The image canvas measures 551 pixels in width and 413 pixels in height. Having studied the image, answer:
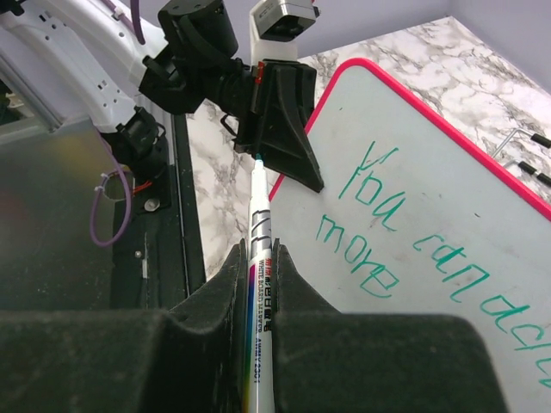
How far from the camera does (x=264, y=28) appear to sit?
299 millimetres

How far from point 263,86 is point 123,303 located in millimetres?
413

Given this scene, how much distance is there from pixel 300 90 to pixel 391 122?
0.11 m

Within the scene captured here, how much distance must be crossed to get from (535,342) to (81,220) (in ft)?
2.30

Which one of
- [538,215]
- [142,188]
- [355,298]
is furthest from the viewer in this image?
[142,188]

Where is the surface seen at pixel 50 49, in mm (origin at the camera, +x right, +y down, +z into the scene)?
(-307, -214, 450)

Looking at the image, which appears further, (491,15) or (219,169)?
(491,15)

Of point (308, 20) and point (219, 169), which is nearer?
point (308, 20)

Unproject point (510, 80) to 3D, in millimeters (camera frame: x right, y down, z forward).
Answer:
(478, -263, 685)

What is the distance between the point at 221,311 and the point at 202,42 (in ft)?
1.07

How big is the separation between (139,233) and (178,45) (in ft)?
1.19

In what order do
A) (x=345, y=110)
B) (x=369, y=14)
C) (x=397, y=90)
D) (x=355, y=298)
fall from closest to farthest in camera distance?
(x=397, y=90) → (x=345, y=110) → (x=355, y=298) → (x=369, y=14)

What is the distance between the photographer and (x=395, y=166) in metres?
0.27

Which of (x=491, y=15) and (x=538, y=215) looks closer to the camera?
(x=538, y=215)

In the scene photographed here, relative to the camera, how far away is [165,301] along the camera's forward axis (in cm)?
52.9

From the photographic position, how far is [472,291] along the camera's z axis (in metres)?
0.25

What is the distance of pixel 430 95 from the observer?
2.284 feet

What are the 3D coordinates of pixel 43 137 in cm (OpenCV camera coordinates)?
(-57.9, -17.6, 82.4)

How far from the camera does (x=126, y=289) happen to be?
548 mm

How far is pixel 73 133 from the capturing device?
0.81m

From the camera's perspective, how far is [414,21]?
0.86 m

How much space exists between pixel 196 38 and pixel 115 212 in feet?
1.40

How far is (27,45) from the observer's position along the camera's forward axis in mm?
453
